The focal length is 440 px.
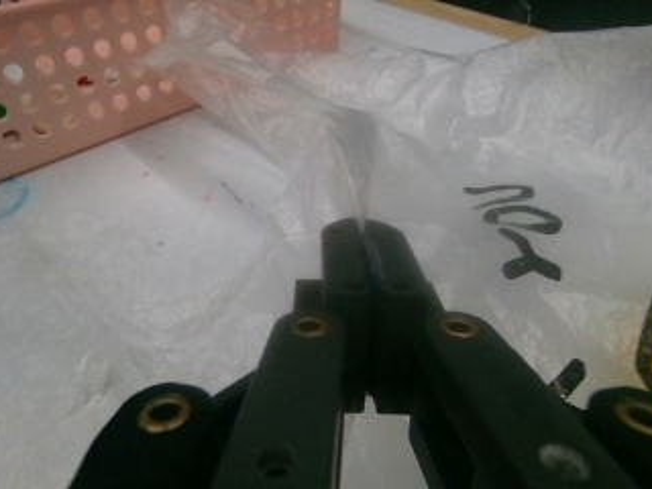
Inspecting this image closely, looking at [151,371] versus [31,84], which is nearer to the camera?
[151,371]

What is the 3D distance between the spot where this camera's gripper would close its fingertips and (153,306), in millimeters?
103

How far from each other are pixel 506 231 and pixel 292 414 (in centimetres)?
17.3

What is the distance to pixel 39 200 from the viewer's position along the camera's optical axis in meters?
0.227

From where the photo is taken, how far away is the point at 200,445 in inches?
2.08

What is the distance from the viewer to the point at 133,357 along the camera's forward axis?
0.528 ft

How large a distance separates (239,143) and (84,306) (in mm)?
127

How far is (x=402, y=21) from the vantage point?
1.375 feet

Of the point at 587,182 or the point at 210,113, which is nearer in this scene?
the point at 587,182

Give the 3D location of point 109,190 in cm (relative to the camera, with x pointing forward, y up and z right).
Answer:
(23.2, 2.8, -11.4)

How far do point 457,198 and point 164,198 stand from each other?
148 mm

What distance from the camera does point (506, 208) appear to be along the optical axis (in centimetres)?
21.2

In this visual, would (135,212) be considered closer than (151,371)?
No

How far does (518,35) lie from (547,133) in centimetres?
20.9

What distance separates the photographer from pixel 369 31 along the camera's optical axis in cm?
39.8

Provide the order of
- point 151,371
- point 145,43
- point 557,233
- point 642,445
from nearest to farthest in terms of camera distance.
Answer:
point 642,445, point 151,371, point 557,233, point 145,43

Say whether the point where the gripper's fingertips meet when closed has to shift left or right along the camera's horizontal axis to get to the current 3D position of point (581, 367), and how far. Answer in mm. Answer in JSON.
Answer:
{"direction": "right", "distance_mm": 76}

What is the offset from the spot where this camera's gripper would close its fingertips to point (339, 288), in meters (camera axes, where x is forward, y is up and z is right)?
(-0.031, -0.002, -0.006)

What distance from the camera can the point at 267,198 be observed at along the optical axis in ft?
0.735

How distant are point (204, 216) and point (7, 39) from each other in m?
0.121

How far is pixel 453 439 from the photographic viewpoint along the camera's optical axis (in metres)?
0.063

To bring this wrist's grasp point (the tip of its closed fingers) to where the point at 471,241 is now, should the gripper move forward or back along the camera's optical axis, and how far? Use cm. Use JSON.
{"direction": "forward", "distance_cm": 8.3}

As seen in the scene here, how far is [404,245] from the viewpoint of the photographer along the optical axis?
0.323 ft

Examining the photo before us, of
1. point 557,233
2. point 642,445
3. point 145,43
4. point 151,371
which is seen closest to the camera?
point 642,445

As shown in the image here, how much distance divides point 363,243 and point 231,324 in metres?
0.089

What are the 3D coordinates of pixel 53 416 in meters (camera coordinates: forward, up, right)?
(0.146, -0.057, -0.091)

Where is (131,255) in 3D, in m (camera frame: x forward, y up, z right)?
(0.198, -0.005, -0.087)
